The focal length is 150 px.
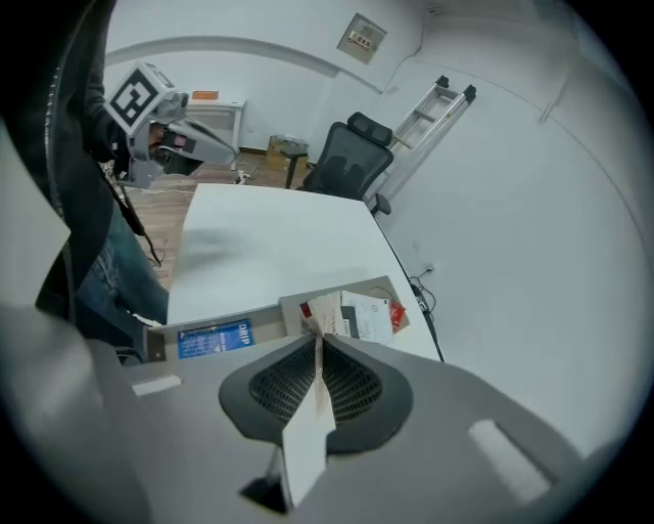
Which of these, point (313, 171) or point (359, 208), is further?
point (313, 171)

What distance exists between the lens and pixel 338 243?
0.431 metres

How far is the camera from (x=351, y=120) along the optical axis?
91.1 centimetres

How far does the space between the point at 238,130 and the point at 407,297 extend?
6.701 ft

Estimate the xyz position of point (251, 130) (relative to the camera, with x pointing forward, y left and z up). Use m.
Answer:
(1.640, 0.977, 1.739)

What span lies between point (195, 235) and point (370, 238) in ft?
1.599

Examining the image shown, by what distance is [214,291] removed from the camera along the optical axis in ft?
0.780

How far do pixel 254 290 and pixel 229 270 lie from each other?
0.208ft

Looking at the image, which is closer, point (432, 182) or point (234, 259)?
point (234, 259)

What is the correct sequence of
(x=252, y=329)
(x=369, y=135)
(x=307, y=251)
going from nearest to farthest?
1. (x=252, y=329)
2. (x=307, y=251)
3. (x=369, y=135)

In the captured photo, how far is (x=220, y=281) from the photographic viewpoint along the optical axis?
25.1cm

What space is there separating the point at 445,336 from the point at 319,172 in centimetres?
188.4

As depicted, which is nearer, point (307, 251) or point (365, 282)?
point (365, 282)

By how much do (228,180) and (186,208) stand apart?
1.919 ft

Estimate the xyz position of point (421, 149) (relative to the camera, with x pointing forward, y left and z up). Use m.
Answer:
(1.183, -0.961, 1.060)

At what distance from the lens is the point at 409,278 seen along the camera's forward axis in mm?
1609

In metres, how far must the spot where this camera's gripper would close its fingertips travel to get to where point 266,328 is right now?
0.156

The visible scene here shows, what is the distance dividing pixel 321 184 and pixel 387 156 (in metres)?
0.559

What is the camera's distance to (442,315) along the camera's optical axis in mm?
1244

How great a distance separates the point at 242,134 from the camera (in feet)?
5.409

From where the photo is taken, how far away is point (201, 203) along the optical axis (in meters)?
0.320

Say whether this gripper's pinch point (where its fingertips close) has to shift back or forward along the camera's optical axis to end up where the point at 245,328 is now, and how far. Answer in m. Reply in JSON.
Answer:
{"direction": "forward", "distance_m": 0.110}

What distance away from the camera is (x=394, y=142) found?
1.484m

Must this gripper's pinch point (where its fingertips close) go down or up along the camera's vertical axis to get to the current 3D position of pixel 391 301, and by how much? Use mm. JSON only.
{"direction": "down", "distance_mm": 37}

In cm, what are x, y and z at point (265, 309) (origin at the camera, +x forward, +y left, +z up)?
(21.7, 8.7, -7.7)

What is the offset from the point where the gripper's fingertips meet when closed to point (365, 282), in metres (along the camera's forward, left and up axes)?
(0.190, -0.089, 0.004)

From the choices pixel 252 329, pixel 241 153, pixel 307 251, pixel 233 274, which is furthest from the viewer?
pixel 241 153
